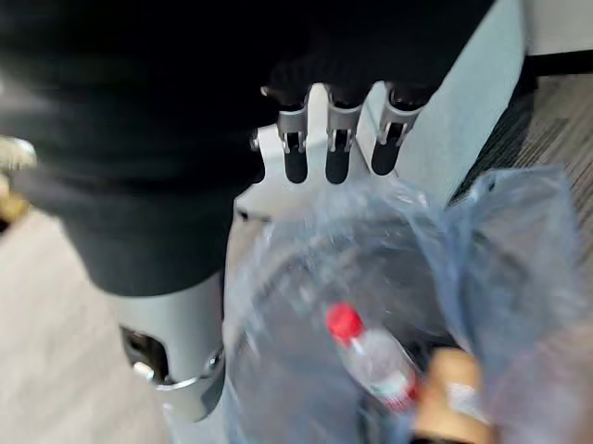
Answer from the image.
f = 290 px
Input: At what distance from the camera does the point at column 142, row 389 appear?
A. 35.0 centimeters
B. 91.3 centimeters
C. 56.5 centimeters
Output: C
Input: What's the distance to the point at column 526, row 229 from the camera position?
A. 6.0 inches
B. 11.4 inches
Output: A
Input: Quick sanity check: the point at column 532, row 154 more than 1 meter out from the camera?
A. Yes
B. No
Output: B
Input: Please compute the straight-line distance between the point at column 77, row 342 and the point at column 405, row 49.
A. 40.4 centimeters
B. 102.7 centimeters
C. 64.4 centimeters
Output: B
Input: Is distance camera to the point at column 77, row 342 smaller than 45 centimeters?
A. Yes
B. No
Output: B
